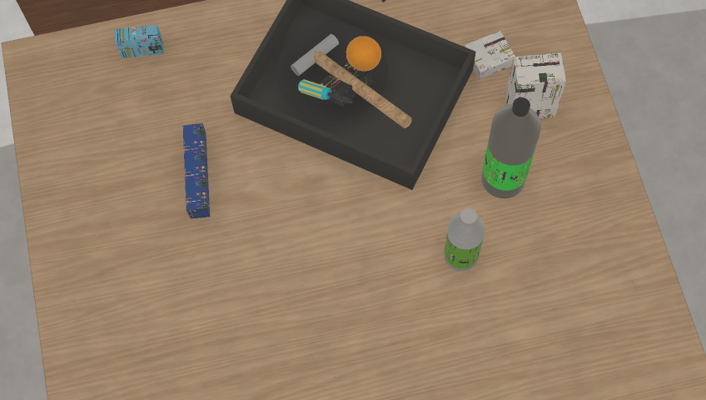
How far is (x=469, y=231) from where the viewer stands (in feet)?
6.76

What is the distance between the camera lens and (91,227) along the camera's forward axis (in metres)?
2.26

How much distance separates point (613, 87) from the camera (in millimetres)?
3431

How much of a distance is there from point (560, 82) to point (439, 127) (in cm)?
25.2

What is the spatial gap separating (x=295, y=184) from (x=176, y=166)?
24.3cm

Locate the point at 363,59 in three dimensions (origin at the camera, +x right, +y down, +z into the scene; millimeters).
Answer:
(21, -277, 2277)

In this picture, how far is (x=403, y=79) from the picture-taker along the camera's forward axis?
2374 mm

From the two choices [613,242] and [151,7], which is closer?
[613,242]

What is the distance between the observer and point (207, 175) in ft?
7.52

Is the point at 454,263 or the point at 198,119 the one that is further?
the point at 198,119

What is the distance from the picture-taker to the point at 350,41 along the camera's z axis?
2.40 metres

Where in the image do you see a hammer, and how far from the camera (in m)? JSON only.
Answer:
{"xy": [348, 78], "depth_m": 2.304}

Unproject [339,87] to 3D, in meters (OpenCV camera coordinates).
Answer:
(-0.027, -0.226, 2.304)

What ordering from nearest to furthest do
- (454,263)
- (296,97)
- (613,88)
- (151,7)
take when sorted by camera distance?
(454,263), (296,97), (151,7), (613,88)

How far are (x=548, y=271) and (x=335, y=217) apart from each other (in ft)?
1.40

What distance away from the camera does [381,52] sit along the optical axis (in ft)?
7.78

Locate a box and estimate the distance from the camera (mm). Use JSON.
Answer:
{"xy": [138, 41], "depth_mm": 2355}

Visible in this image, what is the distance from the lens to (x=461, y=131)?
232.8 centimetres

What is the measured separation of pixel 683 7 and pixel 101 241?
2088mm
